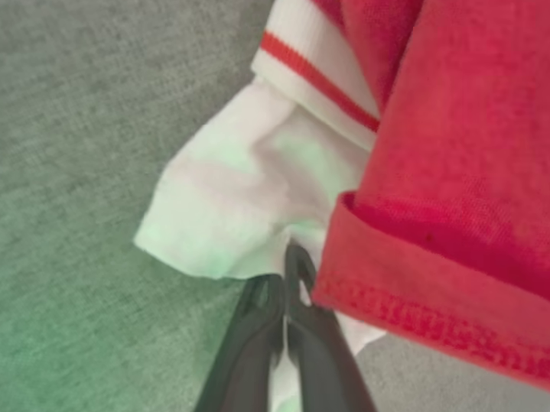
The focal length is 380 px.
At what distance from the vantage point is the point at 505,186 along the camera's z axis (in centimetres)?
8.5

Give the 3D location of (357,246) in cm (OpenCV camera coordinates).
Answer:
(1.9, 0.9, 8.4)

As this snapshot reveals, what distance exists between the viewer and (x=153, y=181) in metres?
0.10

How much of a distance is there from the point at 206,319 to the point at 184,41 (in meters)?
0.08

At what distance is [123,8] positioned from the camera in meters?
0.09

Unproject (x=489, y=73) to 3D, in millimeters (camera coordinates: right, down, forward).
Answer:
(48, -30, 80)

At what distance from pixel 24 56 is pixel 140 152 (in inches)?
1.25

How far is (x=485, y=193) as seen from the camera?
0.281 feet

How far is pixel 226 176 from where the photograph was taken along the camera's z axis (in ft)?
0.33

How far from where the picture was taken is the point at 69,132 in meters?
0.09

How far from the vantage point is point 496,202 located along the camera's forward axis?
86mm

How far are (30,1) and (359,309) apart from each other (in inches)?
3.91

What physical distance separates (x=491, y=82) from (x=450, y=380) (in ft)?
0.49

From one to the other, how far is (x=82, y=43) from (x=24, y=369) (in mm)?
85

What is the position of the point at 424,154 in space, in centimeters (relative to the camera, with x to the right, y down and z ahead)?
(3.5, -1.2, 8.5)

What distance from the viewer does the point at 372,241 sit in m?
0.08

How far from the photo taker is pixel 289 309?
0.08 m
